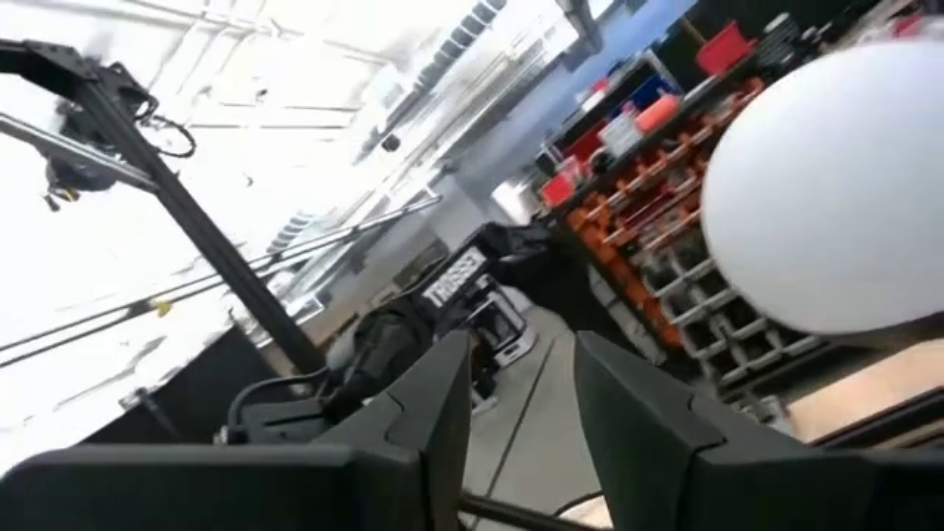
Is the lamp globe at pixel (826, 192) right of the gripper or left of it? right
Along the tool's pointing axis, how far past the tip is the lamp globe at pixel (826, 192) (millimeters)? 191 mm
